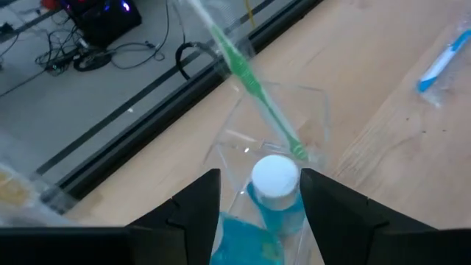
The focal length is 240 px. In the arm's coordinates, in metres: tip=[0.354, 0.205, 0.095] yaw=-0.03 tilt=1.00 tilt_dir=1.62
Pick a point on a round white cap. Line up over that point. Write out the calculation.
Round white cap: pixel (276, 193)
Spot straight below the gripper: (259, 178)
Error right in the image: about 0.007 m
Error up in the image: about -0.007 m
Image right, in the arm's axes = (cos(yaw), sin(yaw)) = (cos(-0.03), sin(-0.03)) = (1.000, -0.030)
Image up, in the arm's axes = (-sin(yaw), cos(yaw)) = (0.030, 1.000)
Move = error right * image right + error up * image up = 0.007 * (1.000, -0.030) + (-0.007) * (0.030, 1.000) = (0.007, -0.007) m
New position = tip + move = (0.354, 0.205) + (0.007, -0.007) = (0.361, 0.198) m
Length of the move = sqrt(0.007^2 + (-0.007)^2) = 0.010 m
Already lined up (within 0.02 m)? 0.010 < 0.02, so yes
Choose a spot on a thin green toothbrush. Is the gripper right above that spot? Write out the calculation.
Thin green toothbrush: pixel (254, 82)
Spot straight below the gripper: (259, 178)
Error right in the image: about 0.000 m
Error up in the image: about 0.070 m
Image right, in the arm's axes = (cos(yaw), sin(yaw)) = (cos(-0.03), sin(-0.03)) = (1.000, -0.030)
Image up, in the arm's axes = (-sin(yaw), cos(yaw)) = (0.030, 1.000)
Move = error right * image right + error up * image up = 0.000 * (1.000, -0.030) + 0.070 * (0.030, 1.000) = (0.002, 0.070) m
New position = tip + move = (0.354, 0.205) + (0.002, 0.070) = (0.356, 0.275) m
Length of the move = sqrt(0.002^2 + 0.070^2) = 0.070 m
Lined up (within 0.02 m)? 0.070 >= 0.02, so no
